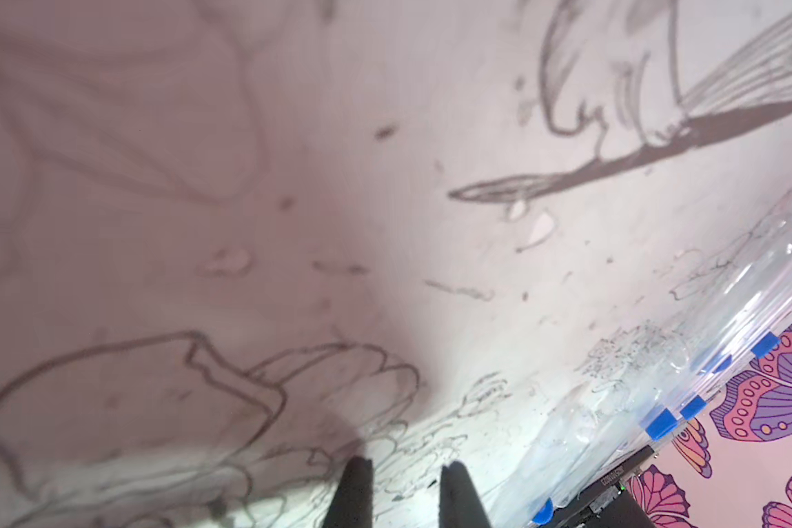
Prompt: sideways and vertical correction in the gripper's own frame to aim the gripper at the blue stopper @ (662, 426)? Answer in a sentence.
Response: Go 128 mm to the right and 103 mm down.

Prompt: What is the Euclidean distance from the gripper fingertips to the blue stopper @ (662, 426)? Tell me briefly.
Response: About 194 mm straight-line.

